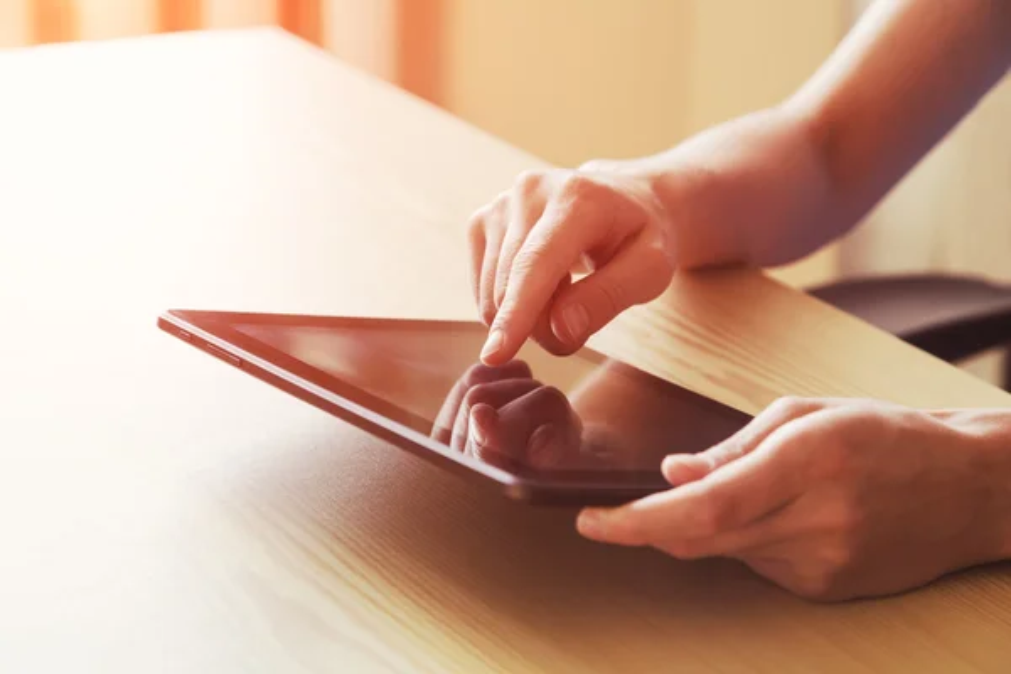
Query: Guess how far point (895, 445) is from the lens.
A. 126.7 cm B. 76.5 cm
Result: B.
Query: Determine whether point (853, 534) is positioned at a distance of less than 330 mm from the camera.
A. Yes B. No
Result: B.
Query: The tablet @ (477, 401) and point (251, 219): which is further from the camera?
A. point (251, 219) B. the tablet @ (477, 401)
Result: A.
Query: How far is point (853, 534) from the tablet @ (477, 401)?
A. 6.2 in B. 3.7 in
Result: A.
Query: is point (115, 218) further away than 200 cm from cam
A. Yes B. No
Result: B.
